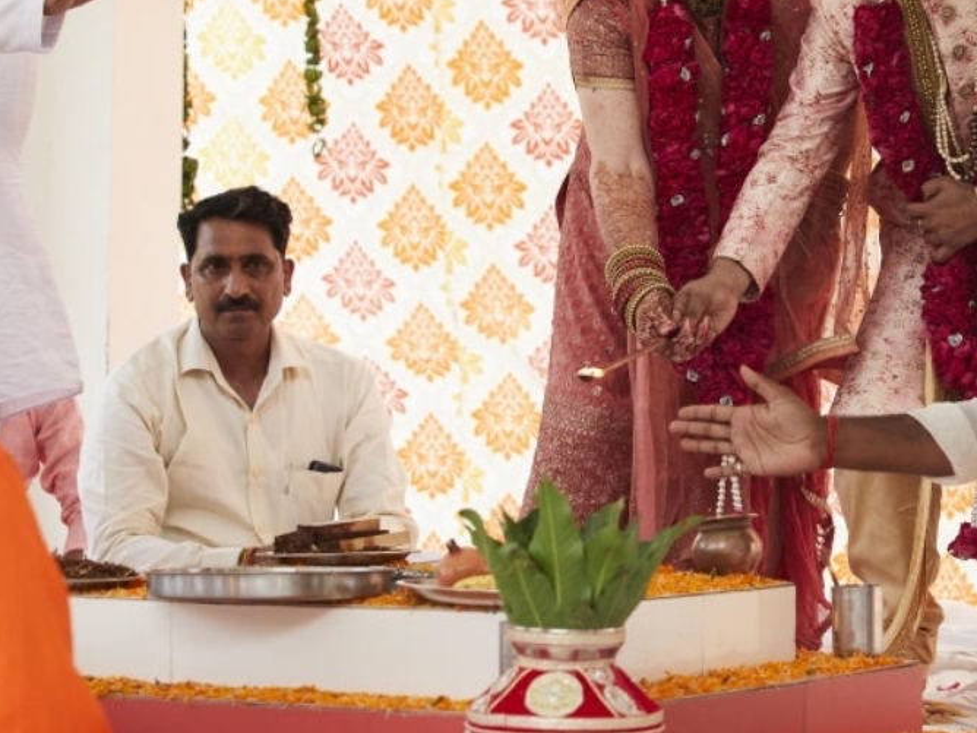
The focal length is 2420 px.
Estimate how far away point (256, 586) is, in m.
3.625
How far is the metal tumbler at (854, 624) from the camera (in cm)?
423.4
